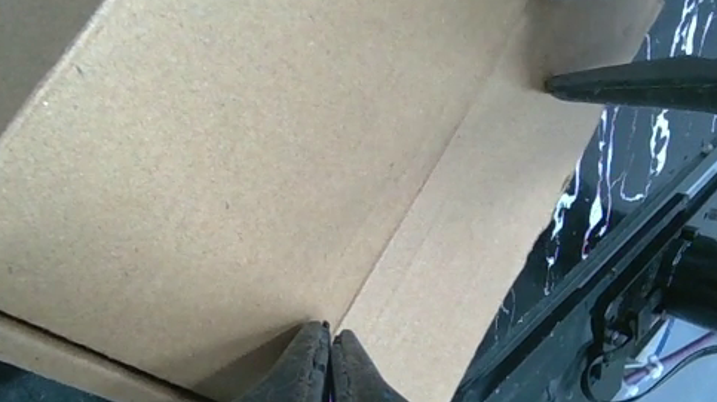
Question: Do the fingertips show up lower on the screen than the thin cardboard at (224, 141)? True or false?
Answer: True.

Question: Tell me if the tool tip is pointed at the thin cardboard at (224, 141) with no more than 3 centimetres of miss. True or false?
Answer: False.

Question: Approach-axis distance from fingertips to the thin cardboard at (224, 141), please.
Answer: Estimated 0.3 inches.

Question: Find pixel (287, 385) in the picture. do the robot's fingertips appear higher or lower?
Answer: In the picture, the robot's fingertips appear higher than pixel (287, 385).

